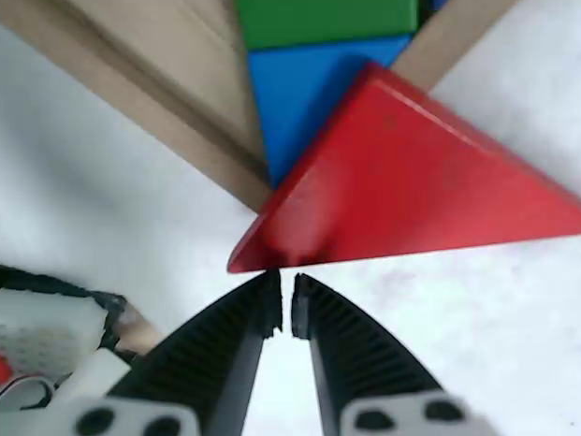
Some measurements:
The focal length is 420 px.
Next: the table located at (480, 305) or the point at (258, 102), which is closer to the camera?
The point at (258, 102), it seems.
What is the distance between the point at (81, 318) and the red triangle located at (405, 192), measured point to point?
Straight line: 130 millimetres.
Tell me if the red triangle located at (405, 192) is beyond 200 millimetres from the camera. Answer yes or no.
No.
